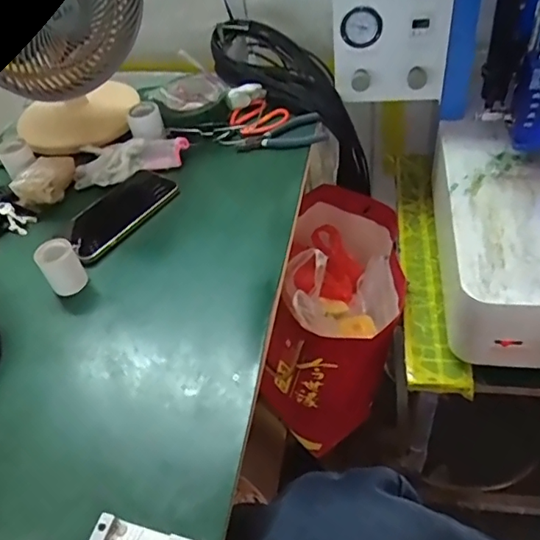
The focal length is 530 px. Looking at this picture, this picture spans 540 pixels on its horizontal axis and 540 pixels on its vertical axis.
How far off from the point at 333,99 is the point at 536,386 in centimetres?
50.0

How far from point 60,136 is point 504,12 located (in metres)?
0.608

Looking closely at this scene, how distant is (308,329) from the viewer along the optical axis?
66.3 cm

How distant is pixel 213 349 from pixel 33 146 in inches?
18.42

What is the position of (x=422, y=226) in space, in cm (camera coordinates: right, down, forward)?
(24.8, -7.1, 85.7)

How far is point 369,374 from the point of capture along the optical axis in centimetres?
73.3

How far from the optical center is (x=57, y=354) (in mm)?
535

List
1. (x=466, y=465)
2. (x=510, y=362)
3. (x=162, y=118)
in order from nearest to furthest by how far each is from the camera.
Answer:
(x=510, y=362)
(x=162, y=118)
(x=466, y=465)

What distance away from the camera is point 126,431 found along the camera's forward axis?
471 mm

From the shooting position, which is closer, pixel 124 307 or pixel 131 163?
pixel 124 307

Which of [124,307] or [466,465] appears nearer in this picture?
[124,307]

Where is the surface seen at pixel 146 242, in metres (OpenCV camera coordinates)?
(-0.150, -0.033, 0.637)

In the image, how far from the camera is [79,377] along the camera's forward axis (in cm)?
51.3

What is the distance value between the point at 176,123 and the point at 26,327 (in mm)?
351

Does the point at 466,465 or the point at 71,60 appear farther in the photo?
the point at 466,465

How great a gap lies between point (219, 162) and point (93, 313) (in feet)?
0.888

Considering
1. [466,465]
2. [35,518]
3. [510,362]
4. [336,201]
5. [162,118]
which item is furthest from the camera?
[466,465]

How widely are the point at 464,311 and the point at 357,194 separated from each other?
1.051 feet

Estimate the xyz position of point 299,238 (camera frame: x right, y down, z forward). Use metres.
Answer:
(0.049, -0.052, 0.885)

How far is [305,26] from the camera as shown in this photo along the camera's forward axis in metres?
0.847

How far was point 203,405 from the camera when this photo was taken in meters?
0.466

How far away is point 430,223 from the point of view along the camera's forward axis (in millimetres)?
855

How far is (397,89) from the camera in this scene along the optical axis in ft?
2.552
